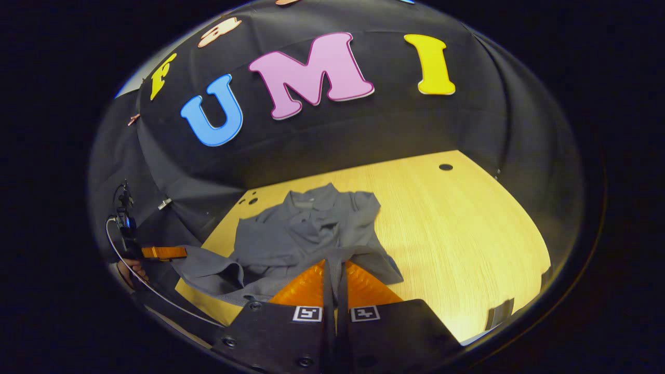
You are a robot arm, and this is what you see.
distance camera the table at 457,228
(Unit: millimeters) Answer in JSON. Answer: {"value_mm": 297}
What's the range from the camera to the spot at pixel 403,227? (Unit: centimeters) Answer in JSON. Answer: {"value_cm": 37.5}
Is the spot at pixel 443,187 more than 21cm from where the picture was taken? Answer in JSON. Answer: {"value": true}
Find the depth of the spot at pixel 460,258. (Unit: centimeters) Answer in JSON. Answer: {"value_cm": 23.1}
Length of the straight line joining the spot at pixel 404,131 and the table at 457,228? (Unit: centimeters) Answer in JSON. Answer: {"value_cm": 44.2}
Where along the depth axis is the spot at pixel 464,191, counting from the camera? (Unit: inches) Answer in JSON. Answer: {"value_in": 15.5}
